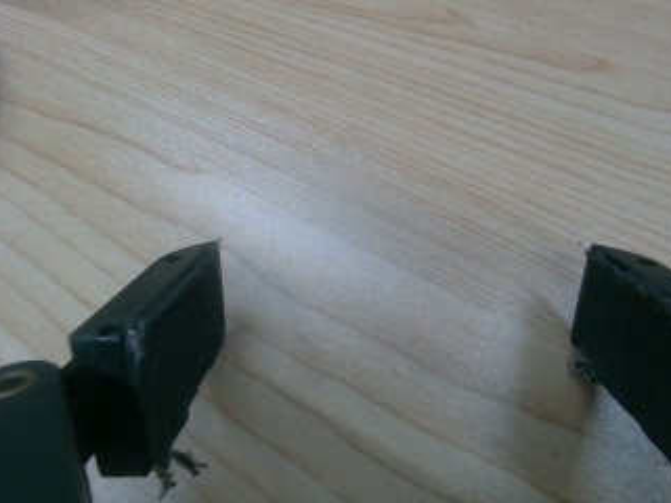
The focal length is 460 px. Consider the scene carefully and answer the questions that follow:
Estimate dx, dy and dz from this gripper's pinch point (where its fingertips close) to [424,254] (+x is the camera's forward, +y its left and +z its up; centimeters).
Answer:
(0.0, -0.9, 0.6)

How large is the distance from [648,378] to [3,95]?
0.181 m

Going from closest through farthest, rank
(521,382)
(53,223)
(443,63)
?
(521,382) → (53,223) → (443,63)

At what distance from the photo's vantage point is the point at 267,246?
0.115 m

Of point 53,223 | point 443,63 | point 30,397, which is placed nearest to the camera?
point 30,397

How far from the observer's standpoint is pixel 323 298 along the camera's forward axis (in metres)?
0.108

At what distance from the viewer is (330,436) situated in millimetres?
94

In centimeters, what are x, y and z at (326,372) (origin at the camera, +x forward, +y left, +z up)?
(10.0, 0.2, -2.6)

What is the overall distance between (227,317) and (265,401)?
2.2 cm

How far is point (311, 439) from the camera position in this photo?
0.093 m

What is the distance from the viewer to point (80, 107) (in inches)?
5.49

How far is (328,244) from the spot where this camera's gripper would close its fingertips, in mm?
17

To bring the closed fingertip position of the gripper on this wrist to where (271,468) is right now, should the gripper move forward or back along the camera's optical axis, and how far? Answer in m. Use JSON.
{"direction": "back", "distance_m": 0.021}

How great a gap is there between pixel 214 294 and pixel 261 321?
0.064ft

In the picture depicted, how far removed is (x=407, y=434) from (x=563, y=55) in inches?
5.01

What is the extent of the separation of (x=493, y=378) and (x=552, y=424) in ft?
0.048

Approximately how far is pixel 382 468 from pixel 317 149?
0.083 metres

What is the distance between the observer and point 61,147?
13.2cm

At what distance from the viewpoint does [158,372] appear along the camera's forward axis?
0.223 ft

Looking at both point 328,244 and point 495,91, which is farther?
point 495,91

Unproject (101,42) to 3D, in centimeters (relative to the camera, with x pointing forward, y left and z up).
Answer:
(15.3, 7.7, 6.9)

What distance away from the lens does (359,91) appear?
5.46 inches

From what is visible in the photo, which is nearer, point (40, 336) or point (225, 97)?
point (40, 336)

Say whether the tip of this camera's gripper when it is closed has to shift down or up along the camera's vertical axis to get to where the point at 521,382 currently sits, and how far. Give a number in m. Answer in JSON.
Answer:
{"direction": "down", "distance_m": 0.022}

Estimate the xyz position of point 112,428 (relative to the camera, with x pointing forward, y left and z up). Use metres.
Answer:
(0.065, 0.031, -0.025)

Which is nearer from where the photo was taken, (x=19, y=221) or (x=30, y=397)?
(x=30, y=397)

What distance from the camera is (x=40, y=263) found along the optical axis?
11.5 centimetres
